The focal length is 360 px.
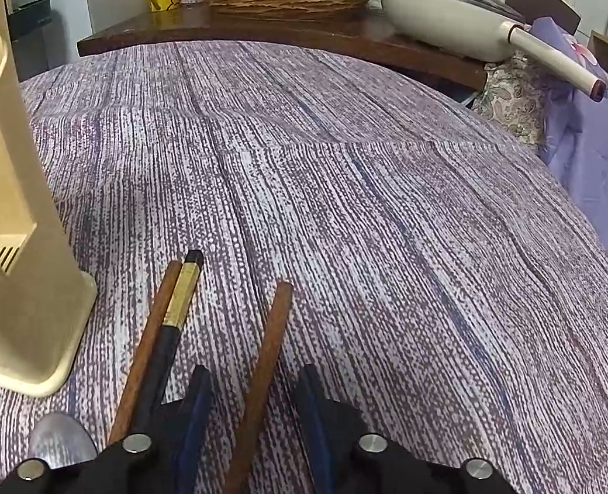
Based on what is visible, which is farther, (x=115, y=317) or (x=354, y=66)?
(x=354, y=66)

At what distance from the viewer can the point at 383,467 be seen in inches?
2.57

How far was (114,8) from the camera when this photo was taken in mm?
633

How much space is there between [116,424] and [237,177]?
5.82 inches

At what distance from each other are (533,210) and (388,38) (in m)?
0.47

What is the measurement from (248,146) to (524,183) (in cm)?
21.7

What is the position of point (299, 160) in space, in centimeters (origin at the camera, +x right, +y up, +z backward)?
(-0.2, 5.4, -22.2)

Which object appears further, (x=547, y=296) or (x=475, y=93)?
(x=475, y=93)

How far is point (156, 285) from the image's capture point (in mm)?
147

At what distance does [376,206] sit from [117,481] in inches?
7.15

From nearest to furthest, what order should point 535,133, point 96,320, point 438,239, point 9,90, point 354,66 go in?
1. point 9,90
2. point 96,320
3. point 438,239
4. point 354,66
5. point 535,133

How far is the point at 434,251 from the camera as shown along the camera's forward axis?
18.3 cm

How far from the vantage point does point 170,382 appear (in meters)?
0.12

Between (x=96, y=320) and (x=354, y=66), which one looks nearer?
(x=96, y=320)

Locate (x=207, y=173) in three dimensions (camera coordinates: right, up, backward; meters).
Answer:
(-0.056, 0.044, -0.205)

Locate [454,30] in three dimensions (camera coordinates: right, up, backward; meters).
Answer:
(0.259, 0.360, -0.480)

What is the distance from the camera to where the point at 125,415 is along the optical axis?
10.3 centimetres

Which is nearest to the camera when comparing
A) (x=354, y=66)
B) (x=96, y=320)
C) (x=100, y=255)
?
(x=96, y=320)

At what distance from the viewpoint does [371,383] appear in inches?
5.03

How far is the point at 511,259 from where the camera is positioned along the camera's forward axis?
18.7cm

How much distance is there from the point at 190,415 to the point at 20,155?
0.10 m

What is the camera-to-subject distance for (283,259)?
16.6 centimetres

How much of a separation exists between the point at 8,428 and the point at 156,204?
136 millimetres
